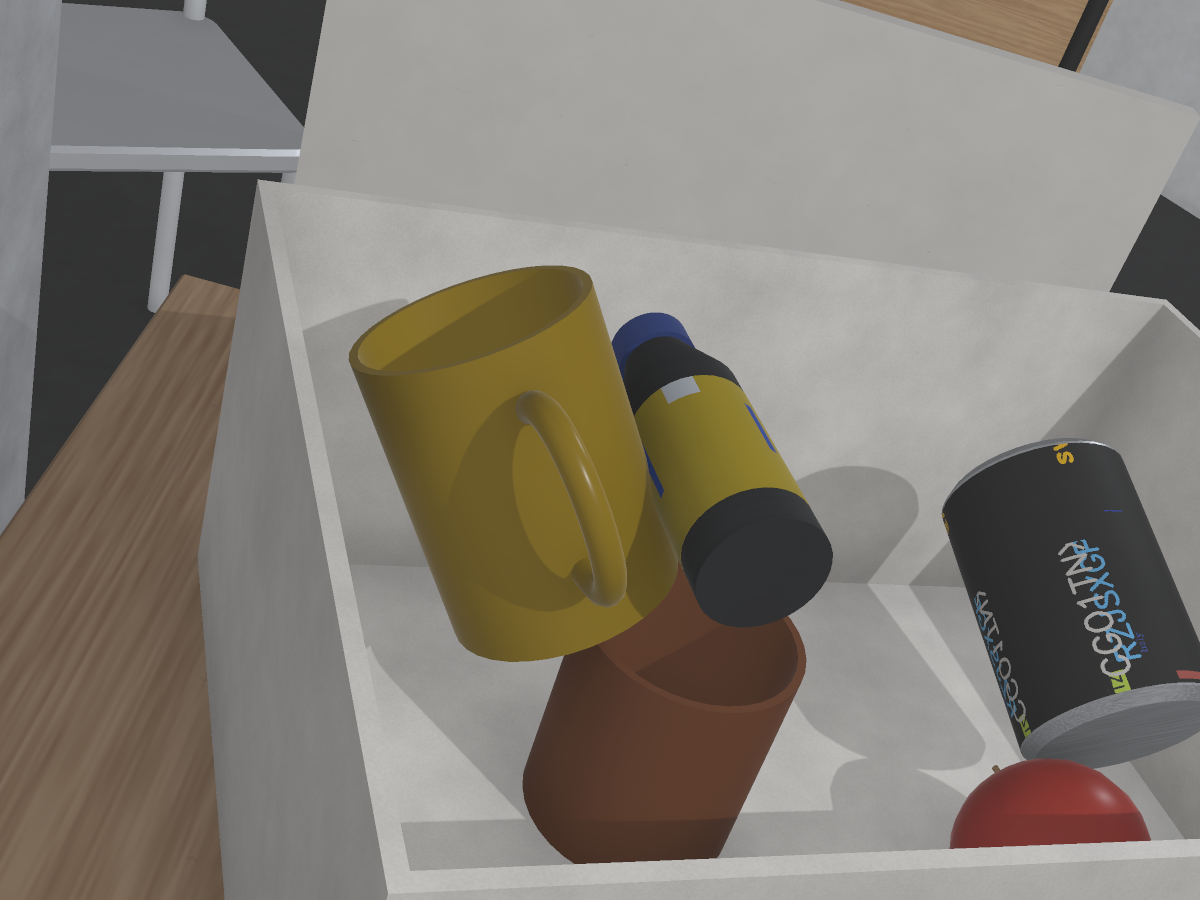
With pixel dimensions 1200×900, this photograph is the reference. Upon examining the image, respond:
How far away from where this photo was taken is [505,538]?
1.475 feet

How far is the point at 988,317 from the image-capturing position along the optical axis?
0.62 m

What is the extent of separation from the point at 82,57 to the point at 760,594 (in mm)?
1560

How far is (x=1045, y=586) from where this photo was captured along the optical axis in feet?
1.76

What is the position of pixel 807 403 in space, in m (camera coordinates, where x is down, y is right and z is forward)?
(-0.020, 0.089, 0.627)

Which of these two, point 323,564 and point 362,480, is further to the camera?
point 362,480

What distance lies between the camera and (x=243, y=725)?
0.45 metres

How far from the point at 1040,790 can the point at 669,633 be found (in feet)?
0.47

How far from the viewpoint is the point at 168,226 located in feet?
6.97

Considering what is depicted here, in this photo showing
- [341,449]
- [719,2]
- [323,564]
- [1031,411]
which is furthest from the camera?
[719,2]

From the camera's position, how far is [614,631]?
1.537 ft

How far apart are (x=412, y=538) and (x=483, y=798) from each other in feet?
0.42

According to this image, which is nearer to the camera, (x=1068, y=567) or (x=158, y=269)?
(x=1068, y=567)

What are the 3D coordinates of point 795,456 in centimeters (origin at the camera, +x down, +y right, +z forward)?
(0.3, 8.6, 64.3)

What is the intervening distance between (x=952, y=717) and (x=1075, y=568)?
0.13 m

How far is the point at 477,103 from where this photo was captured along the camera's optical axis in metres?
1.09

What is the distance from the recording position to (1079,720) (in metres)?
0.52
